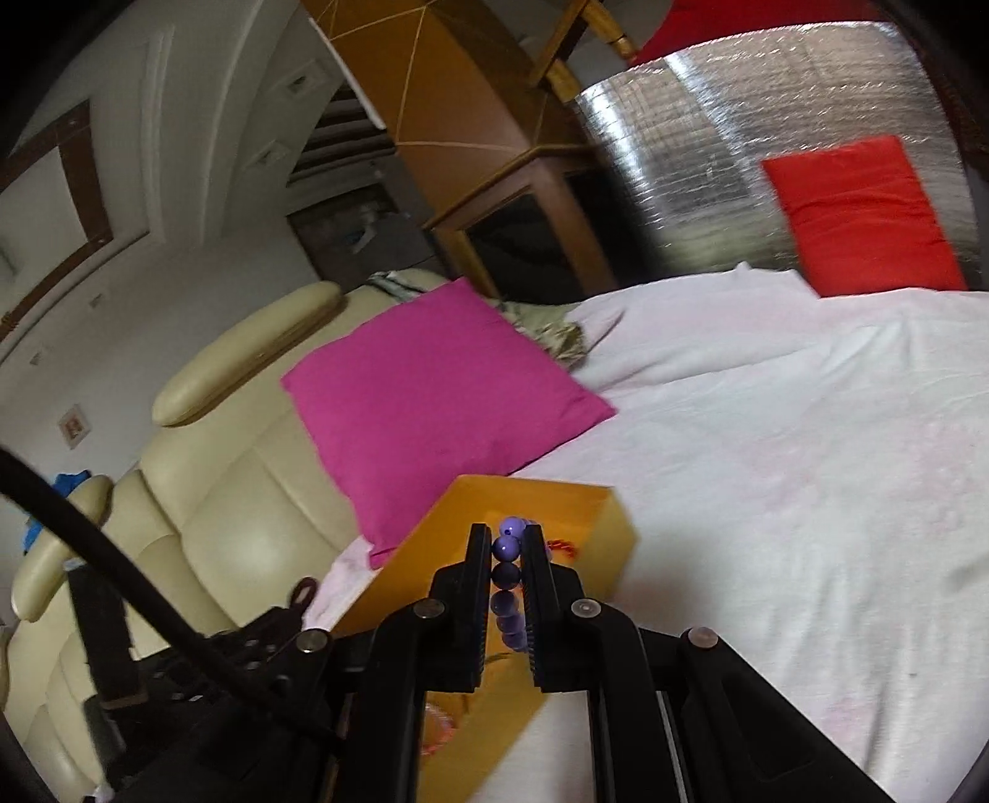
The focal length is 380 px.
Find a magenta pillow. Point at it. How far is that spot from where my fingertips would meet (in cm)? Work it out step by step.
Where the fingertips would meet: pixel (504, 540), depth ~ 12.9 cm
Magenta pillow: pixel (434, 391), depth ~ 50.5 cm
Ahead = object depth - fingertip depth = 50.5 - 12.9 = 37.6 cm
Right of the fingertips ~ -9.1 cm
Down from the fingertips ~ -9.6 cm
Total distance = sqrt(ahead**2 + right**2 + down**2) = sqrt(37.6**2 + (-9.1)**2 + (-9.6)**2) = 39.9 cm
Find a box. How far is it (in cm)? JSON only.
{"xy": [599, 528], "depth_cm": 25.3}
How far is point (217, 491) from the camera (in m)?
0.520
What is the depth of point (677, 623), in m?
0.218
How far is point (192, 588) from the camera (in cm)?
51.6
